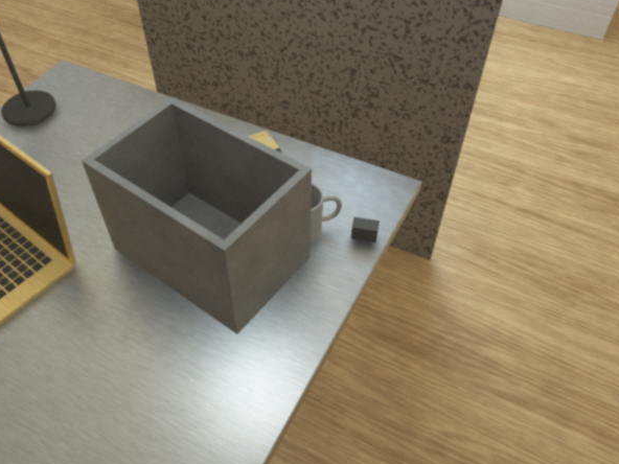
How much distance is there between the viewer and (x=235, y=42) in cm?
161.3

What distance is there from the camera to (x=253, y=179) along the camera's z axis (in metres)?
1.003

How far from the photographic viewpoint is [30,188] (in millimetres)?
977

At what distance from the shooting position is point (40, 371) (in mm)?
920

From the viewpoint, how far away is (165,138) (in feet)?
3.412

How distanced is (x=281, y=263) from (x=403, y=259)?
3.095 ft

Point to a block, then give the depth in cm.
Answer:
(365, 229), 108.1 cm

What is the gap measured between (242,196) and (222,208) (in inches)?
3.43

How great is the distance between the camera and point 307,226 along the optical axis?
1002 millimetres

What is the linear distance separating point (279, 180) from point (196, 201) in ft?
0.881

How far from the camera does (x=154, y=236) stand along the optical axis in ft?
3.045

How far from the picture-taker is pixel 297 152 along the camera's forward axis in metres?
1.261

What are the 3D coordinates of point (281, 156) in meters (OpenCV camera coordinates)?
(-0.044, -0.118, 0.928)

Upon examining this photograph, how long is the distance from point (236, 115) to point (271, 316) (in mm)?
968

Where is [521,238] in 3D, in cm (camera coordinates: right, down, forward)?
(66.5, 2.2, 193.0)
